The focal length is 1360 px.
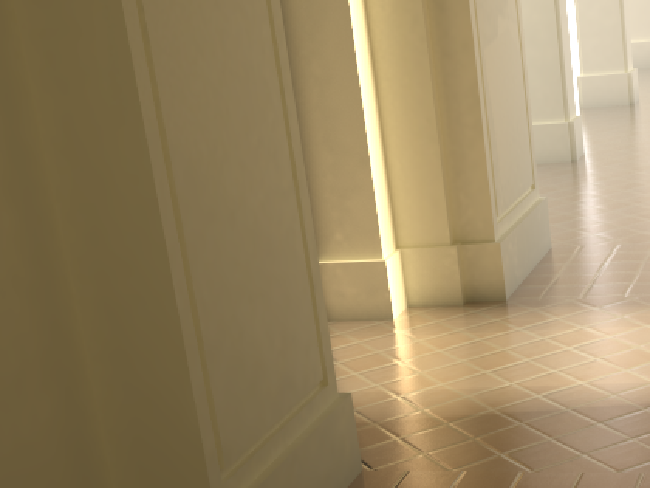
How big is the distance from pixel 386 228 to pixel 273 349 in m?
3.55

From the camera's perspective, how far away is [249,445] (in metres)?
5.85

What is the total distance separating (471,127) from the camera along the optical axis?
941 centimetres

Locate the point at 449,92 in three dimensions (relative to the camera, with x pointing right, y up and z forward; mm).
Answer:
(865, 1040, 9411)

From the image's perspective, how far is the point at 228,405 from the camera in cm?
568

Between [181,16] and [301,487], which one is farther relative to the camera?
[301,487]

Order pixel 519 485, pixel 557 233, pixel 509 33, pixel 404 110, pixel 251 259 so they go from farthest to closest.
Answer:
pixel 557 233 > pixel 509 33 > pixel 404 110 > pixel 519 485 > pixel 251 259

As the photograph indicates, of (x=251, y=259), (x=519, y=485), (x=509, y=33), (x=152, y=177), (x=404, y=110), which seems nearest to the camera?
(x=152, y=177)

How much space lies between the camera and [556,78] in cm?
1436

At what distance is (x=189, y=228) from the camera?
215 inches

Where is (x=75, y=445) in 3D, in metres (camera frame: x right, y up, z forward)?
(-0.99, -0.80, 5.44)

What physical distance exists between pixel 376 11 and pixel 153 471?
4.65m

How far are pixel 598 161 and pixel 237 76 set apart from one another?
29.4 ft

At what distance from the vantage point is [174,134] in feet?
17.7

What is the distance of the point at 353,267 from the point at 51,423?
4428 mm

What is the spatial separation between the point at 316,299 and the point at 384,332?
107 inches

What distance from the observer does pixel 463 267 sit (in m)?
9.64

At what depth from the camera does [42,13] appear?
5.22 m

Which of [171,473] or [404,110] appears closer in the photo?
[171,473]

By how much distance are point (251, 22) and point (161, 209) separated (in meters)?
1.21

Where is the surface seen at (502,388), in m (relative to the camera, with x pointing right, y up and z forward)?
(1.03, -0.84, 7.79)

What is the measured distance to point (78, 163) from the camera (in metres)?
5.33
